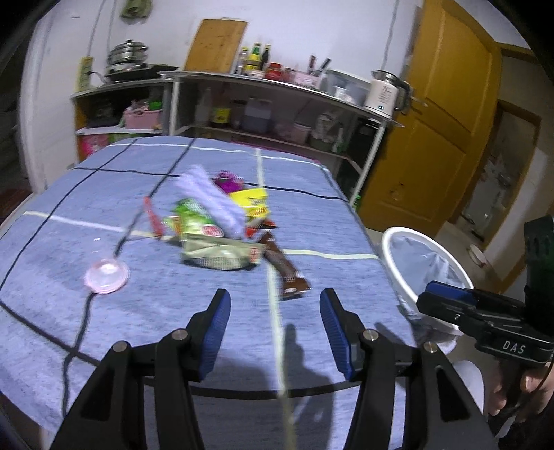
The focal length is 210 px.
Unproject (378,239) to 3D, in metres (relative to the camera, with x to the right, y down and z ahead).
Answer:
(0.685, 0.011, 1.279)

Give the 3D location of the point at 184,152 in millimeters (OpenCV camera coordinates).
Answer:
(-197, -189, 415)

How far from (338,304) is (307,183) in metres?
0.339

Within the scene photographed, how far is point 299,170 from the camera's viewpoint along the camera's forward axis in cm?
45.0

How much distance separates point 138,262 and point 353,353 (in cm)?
20.2

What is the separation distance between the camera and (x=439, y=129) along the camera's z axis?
873mm

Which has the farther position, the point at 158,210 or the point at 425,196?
the point at 425,196

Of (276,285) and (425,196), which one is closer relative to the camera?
(276,285)

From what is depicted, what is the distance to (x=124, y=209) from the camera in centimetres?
23.3

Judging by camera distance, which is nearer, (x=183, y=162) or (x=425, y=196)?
(x=183, y=162)

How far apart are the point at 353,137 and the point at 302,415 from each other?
1422mm

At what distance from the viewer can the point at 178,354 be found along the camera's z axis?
0.063 metres

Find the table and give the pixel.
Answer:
(52, 242)

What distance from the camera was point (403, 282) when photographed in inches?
9.71

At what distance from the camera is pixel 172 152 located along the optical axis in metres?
0.402

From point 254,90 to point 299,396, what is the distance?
134.7 centimetres

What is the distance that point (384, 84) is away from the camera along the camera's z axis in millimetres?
689

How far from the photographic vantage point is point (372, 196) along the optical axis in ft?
3.947
